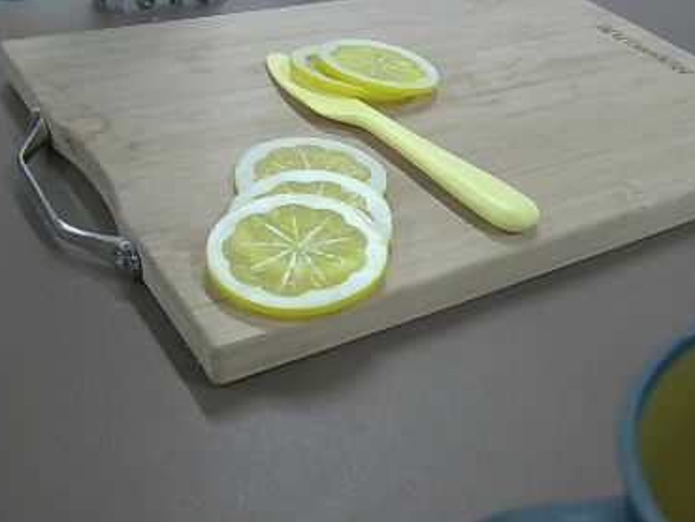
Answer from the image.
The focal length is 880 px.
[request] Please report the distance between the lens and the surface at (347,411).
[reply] 0.267 meters
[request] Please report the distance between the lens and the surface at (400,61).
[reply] 0.419 meters
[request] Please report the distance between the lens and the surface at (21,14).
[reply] 0.488 meters
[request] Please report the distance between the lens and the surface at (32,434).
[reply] 0.255 meters
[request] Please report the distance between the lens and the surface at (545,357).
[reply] 0.291 meters
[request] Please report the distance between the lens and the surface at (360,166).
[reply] 0.343 meters
